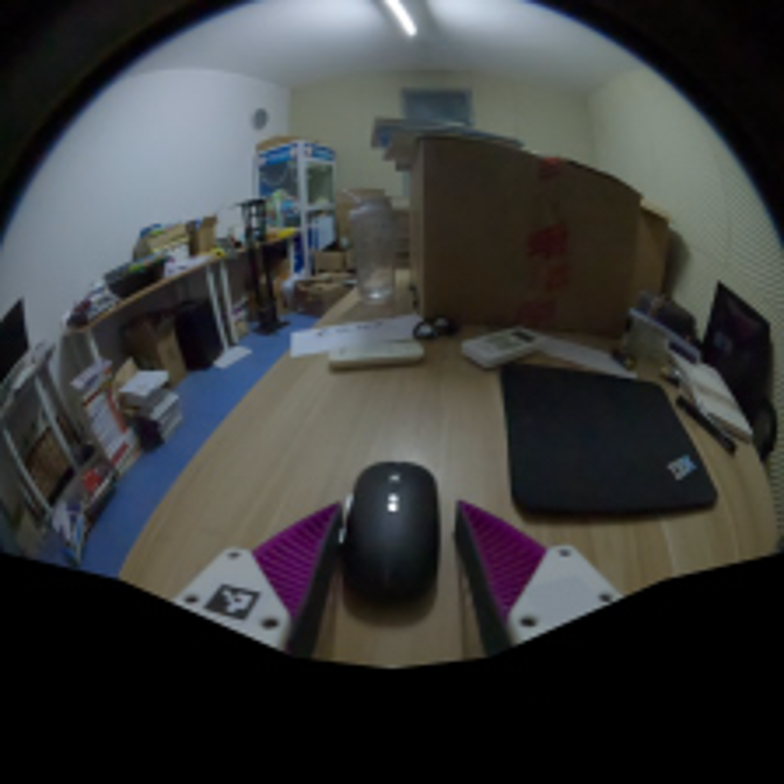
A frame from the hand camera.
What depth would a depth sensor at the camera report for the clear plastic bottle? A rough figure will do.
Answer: 0.49 meters
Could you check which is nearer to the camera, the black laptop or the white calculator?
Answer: the black laptop
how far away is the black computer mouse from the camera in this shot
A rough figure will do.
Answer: 0.15 meters
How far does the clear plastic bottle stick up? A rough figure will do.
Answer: 0.19 meters
